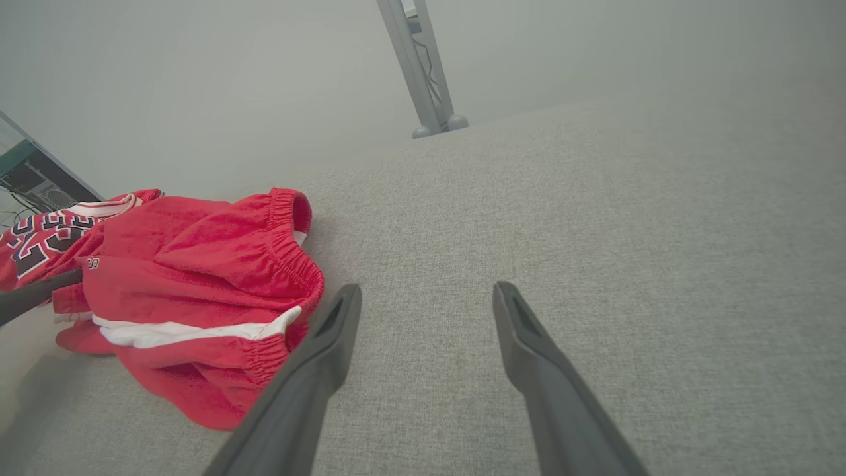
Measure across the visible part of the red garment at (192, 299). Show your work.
True size ≈ 14.1 cm
Edge pixels: (144, 385), (251, 196)
Apparent size = √((251 - 144)² + (385 - 196)²) = 217 px
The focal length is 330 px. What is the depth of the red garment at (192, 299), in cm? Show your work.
Distance from the camera = focal length × true size / apparent size = 330 × 14.1 / 217 = 21.4 cm
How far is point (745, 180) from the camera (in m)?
0.197
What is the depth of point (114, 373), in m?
0.244
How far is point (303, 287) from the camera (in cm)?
20.0
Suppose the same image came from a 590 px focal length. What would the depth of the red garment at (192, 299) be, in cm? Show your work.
Distance from the camera = focal length × true size / apparent size = 590 × 14.1 / 217 = 38.3 cm
